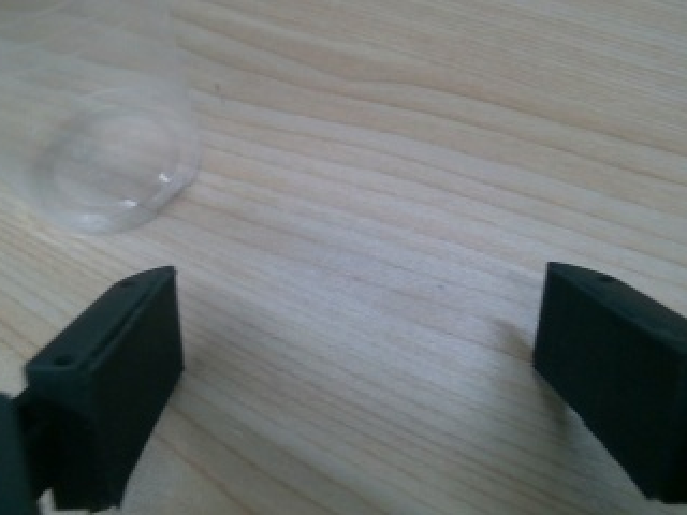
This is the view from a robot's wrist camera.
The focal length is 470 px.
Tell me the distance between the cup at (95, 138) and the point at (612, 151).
15.1 cm
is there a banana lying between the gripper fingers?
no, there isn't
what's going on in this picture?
two black gripper fingers are held open over a light wood-grain surface, with a clear plastic cup at the upper left.
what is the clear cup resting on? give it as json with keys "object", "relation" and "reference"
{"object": "clear cup", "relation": "on", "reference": "wood-grain surface"}
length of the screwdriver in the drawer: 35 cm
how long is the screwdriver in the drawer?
35 cm
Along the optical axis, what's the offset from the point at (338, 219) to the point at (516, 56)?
3.2 cm
